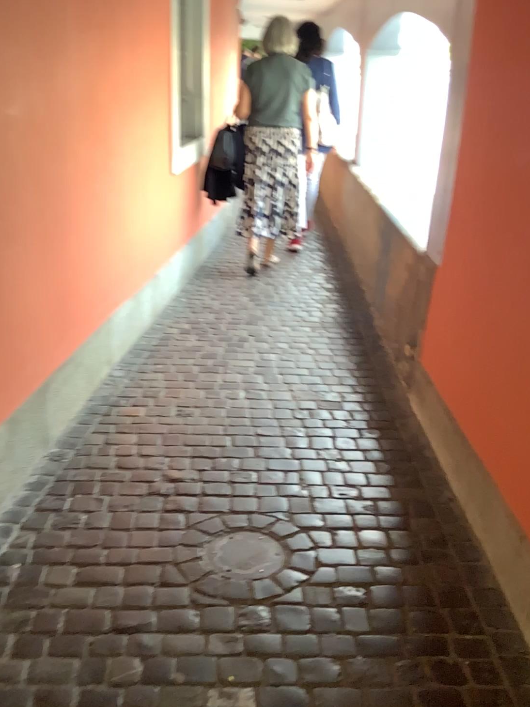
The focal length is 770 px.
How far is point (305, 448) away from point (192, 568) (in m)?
0.86

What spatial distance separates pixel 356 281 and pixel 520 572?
3092mm

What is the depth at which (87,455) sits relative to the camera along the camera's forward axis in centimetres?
290

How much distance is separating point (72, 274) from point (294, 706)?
2.04 metres

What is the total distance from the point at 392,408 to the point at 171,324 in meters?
1.48

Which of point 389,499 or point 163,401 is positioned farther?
point 163,401

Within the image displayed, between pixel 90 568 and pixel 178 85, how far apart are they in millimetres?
3476

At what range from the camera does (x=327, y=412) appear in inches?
131

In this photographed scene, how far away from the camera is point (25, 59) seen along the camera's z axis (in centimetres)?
257

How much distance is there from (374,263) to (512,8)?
2.22 m

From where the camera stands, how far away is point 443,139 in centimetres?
306

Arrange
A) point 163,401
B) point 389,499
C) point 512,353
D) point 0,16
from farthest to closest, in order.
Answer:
point 163,401, point 389,499, point 0,16, point 512,353

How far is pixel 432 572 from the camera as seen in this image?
2315 mm

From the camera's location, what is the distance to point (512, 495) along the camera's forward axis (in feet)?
7.06

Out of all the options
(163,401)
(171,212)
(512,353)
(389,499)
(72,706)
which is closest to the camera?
(72,706)

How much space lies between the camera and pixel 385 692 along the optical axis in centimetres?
187

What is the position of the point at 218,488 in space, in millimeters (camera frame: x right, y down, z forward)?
(-166, 480, 2716)

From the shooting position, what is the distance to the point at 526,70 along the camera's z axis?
7.12 feet

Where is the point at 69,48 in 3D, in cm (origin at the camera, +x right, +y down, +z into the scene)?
(-75, -116, 296)

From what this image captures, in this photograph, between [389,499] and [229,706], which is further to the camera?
[389,499]

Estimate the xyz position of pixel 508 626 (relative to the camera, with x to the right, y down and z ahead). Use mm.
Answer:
(664, 744, 2085)

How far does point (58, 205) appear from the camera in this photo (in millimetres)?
2986
